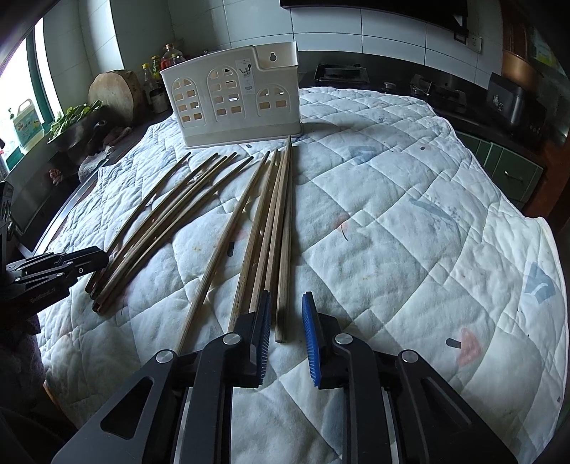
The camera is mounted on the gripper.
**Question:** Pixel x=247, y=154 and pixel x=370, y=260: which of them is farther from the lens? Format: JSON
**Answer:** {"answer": "pixel x=247, y=154"}

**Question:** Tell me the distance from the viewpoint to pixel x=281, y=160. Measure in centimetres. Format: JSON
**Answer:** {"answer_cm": 24.4}

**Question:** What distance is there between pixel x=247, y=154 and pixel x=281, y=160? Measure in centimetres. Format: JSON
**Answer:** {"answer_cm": 5.4}

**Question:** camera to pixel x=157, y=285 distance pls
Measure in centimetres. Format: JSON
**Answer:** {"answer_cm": 15.7}

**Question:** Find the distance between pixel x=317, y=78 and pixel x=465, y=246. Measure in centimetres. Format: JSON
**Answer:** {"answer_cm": 79.0}

